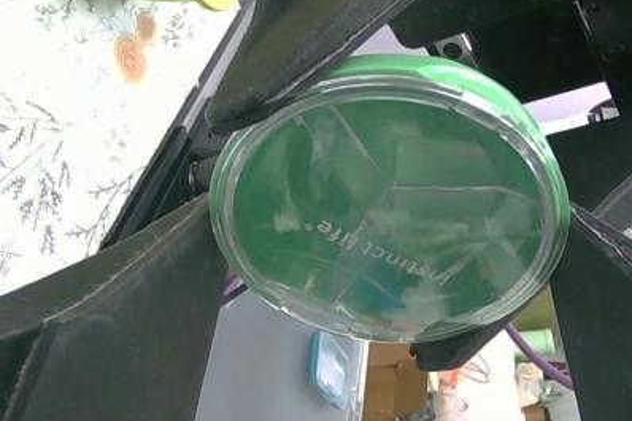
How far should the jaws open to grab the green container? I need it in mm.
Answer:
The breadth of the green container is about 69 mm.
